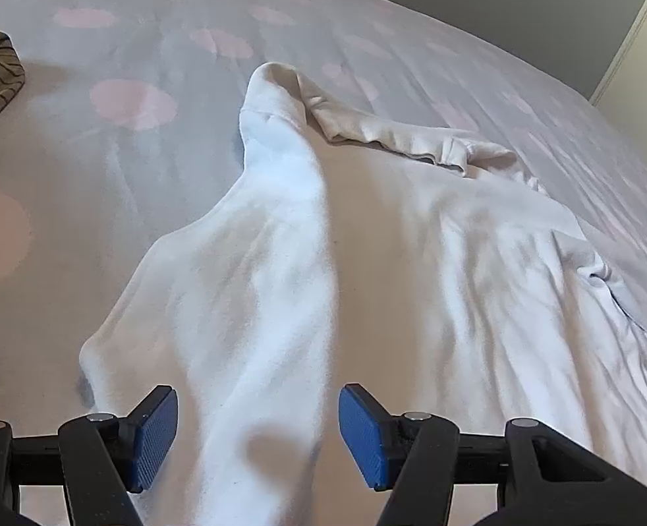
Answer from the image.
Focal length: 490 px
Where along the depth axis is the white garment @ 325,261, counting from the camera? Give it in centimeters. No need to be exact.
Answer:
~24 centimetres
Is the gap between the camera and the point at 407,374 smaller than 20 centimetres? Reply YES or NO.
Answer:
NO
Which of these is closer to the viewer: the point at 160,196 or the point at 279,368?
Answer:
The point at 279,368
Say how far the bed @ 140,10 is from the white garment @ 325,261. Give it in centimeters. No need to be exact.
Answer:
~44 centimetres
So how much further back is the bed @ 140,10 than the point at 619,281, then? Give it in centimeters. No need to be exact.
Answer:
~7 centimetres
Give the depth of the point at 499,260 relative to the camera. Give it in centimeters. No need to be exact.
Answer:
~38 centimetres
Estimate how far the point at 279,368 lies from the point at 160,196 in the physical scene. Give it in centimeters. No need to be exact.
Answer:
~15 centimetres
